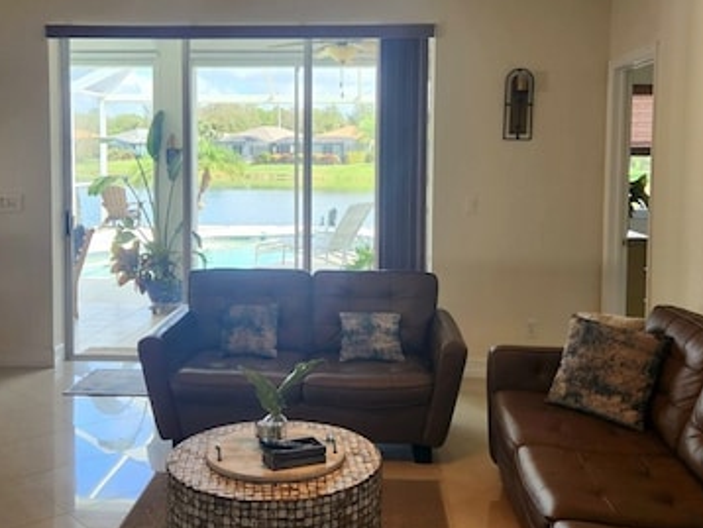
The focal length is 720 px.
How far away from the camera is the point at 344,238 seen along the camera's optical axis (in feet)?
17.4

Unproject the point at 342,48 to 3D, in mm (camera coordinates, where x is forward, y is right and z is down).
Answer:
(5029, -64, -1552)

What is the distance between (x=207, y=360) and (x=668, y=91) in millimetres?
2786

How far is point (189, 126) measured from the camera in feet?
17.1

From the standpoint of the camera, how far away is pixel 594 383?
3070mm

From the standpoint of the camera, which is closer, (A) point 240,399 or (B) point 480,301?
(A) point 240,399

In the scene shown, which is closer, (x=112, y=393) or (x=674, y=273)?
(x=674, y=273)

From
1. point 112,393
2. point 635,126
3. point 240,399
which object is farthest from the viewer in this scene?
point 635,126

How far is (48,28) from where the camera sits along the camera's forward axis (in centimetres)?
469

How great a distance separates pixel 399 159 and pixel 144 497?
2.93 meters

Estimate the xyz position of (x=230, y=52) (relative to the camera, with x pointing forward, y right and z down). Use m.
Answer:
(5.08, -0.88, -1.55)

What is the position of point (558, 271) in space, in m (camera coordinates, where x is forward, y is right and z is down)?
(4.85, 1.37, 0.04)

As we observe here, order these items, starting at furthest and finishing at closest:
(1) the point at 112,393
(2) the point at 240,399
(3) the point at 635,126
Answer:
(3) the point at 635,126, (1) the point at 112,393, (2) the point at 240,399

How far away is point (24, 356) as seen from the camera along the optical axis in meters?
5.02

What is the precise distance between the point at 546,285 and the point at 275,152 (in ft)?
6.93

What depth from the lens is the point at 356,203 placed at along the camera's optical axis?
5.25 meters

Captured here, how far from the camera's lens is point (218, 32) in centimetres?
468

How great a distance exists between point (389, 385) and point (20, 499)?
1.71 metres

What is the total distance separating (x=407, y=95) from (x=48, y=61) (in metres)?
2.50

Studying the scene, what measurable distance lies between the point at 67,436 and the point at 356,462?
79.4 inches

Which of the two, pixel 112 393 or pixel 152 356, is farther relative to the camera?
pixel 112 393

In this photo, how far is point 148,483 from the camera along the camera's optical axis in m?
3.31

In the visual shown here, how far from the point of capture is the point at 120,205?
5.35m
